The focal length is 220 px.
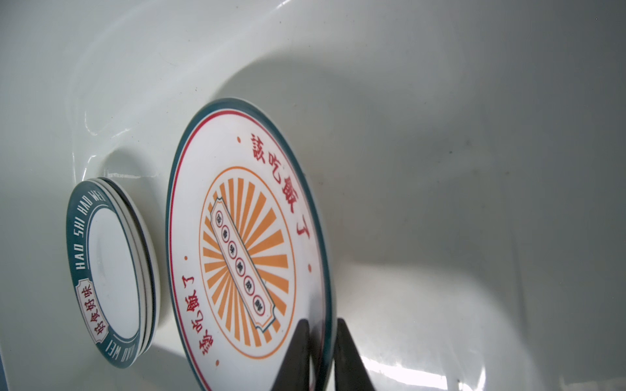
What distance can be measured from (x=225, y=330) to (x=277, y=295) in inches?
2.48

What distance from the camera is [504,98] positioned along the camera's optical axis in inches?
3.22

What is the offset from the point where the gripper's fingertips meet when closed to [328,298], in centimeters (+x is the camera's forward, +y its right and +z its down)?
(-1.2, 0.5, -1.7)

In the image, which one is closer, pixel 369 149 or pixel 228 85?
pixel 369 149

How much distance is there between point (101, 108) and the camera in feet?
0.67

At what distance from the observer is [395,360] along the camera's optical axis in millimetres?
115

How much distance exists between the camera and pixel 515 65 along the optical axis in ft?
0.26

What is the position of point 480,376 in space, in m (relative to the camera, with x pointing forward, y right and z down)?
(0.096, 0.072, 0.072)

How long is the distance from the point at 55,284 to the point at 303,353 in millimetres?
357

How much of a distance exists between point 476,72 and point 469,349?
0.11 meters

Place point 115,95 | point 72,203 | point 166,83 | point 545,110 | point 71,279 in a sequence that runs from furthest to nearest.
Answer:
point 71,279 → point 72,203 → point 115,95 → point 166,83 → point 545,110

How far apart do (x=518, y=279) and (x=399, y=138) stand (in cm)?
7.1

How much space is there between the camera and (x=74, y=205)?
0.24 metres

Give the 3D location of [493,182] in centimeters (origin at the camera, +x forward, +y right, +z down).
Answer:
(8.6, 7.0, -0.7)

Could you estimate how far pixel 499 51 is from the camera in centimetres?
8.1

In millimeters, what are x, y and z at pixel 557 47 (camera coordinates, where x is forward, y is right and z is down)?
(74, 82, -48)

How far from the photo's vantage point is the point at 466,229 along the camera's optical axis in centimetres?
9.3

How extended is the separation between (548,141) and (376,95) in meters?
0.06

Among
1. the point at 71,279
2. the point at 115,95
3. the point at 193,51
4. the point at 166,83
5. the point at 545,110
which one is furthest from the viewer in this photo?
the point at 71,279

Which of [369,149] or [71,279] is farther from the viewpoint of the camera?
[71,279]

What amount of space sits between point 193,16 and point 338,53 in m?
0.09

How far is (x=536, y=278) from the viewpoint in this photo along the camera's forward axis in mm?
84

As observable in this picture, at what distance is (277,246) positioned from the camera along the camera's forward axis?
11.9cm

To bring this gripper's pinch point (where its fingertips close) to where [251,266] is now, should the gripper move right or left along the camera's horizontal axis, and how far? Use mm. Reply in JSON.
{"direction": "left", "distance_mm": 40}

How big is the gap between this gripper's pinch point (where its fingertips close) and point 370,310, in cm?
3.8

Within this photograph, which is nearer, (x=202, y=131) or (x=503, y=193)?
(x=503, y=193)

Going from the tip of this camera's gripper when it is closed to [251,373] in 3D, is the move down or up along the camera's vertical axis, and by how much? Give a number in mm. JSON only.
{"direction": "down", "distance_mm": 49}
